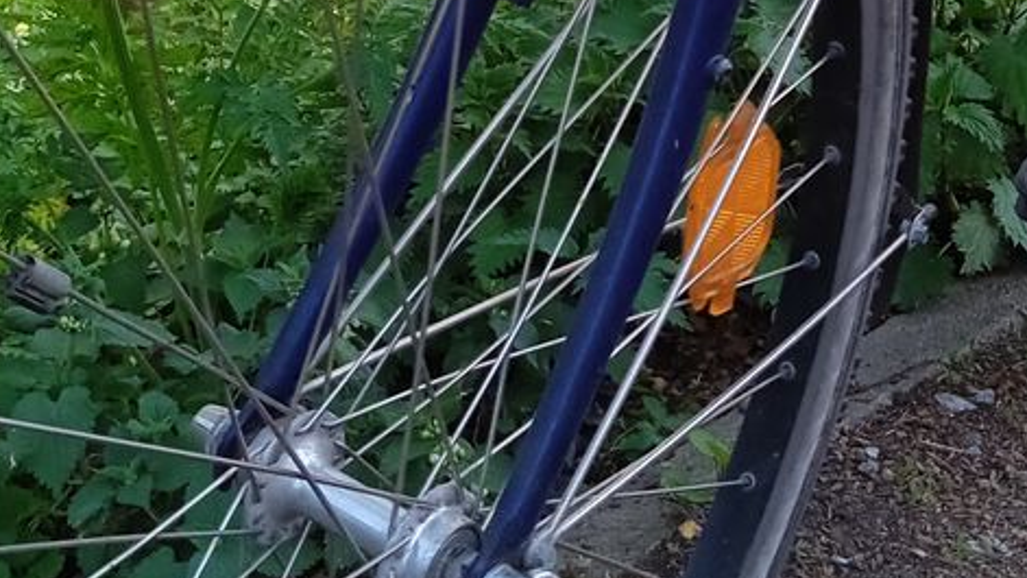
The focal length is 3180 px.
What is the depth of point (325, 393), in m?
1.20
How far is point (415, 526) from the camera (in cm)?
113.9
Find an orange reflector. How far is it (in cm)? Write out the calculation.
Location: (731, 208)
Opposite edges: (711, 315), (751, 101)
Apparent span = √((751 - 711)² + (315 - 101)²) = 218 px
Real span ≈ 8.9 cm
Depth = focal length · real span / apparent span = 3180 · 8.9 / 218 = 129.8 cm
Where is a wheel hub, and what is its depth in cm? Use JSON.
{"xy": [382, 528], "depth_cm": 113.9}
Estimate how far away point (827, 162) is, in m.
1.32
